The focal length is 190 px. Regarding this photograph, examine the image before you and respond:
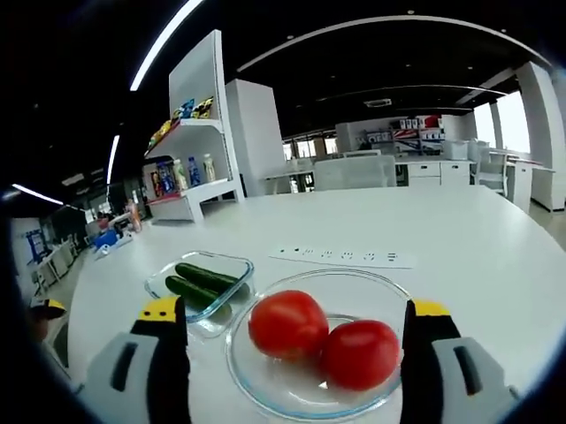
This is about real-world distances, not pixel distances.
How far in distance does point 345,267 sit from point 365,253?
55mm

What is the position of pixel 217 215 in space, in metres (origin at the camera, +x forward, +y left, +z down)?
(0.904, 0.397, 0.019)

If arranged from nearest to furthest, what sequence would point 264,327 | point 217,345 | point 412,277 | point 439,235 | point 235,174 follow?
point 264,327 → point 217,345 → point 412,277 → point 439,235 → point 235,174

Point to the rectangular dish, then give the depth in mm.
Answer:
[233, 261], 294 mm

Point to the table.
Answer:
(460, 230)

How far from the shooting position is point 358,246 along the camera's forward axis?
36.6 centimetres

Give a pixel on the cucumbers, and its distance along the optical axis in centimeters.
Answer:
(205, 281), 27.1 centimeters

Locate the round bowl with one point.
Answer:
(265,382)

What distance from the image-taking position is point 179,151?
1186 millimetres

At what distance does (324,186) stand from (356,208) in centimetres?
44.9

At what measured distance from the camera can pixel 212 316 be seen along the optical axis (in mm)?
234

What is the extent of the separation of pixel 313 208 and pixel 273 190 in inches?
102.06

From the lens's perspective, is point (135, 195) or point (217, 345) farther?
point (135, 195)

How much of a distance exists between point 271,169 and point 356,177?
250.4 centimetres

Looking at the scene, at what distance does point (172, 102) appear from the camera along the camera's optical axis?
115.7cm

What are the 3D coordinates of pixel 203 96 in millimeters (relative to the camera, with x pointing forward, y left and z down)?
(989, 628, -797)

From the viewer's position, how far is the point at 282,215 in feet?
2.261

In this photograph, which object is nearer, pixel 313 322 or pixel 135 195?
pixel 313 322

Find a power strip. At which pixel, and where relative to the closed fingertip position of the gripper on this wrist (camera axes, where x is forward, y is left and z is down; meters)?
(343,257), offset (0.214, -0.081, 0.031)

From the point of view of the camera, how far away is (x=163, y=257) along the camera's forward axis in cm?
48.9

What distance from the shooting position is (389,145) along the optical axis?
19.134 ft

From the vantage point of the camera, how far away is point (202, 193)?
896mm
